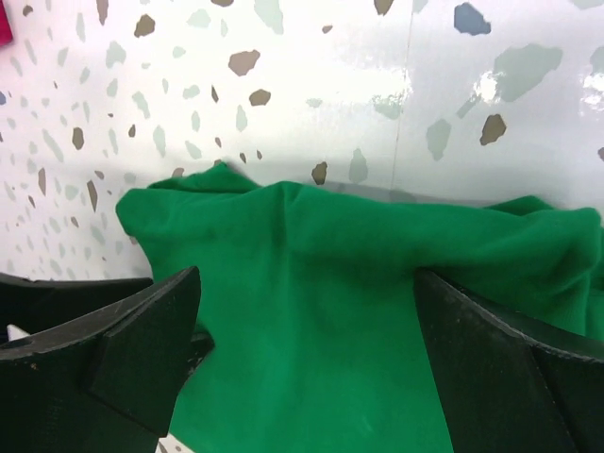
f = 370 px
Input: What distance separates the surface at [80, 29] from the surface at [334, 37]?
A. 19.1 centimeters
B. 27.0 centimeters
Output: A
Input: depth of the surface at [334, 37] relative to the surface at [464, 381], how much more
A. 6.7 centimeters
B. 1.6 centimeters
C. 3.3 centimeters
D. 13.6 centimeters
Output: A
Input: Can you tell how far the surface at [182, 236] is from the camera?
A. 21.1 centimeters
B. 38.7 centimeters
Output: A
Input: Work out how far the surface at [182, 236] is from the surface at [109, 247].
A. 13.8 centimeters
B. 26.2 centimeters
C. 7.3 centimeters
D. 49.9 centimeters
Output: A
Input: Judge whether the surface at [68, 168] lies more than 50 centimeters away from the camera.
A. Yes
B. No
Output: B
Input: Depth reading at the surface at [109, 247]?
A. 47.8 centimeters
B. 73.8 centimeters
C. 20.0 centimeters
D. 30.9 centimeters
Output: D
